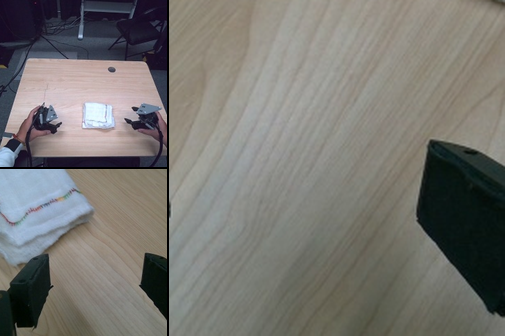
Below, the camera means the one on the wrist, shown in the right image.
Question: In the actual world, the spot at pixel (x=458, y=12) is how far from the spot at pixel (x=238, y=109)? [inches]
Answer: 4.3 inches

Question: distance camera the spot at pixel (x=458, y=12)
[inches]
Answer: 6.8 inches

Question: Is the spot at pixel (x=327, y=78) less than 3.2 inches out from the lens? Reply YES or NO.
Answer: NO

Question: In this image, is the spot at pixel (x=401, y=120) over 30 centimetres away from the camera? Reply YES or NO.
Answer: NO

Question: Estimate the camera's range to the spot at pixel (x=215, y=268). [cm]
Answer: 14.0 centimetres

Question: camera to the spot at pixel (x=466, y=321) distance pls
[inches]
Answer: 5.1 inches

